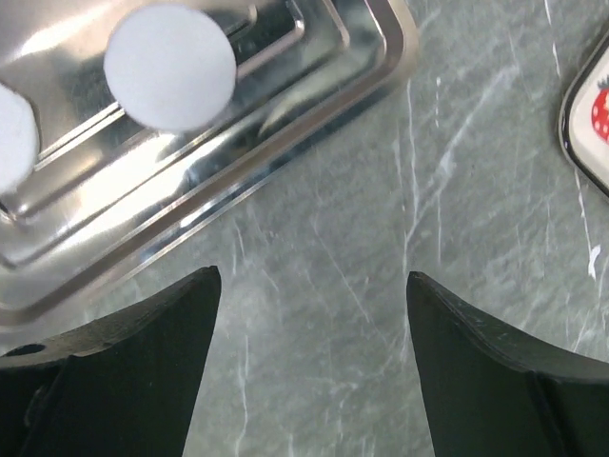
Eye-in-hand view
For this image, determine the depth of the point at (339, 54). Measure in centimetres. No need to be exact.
28 cm.
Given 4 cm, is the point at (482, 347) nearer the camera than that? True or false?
False.
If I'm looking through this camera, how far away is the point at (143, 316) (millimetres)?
98 mm.
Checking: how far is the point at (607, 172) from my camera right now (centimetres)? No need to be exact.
33 cm.
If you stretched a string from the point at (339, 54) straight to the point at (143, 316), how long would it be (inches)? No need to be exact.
9 in.
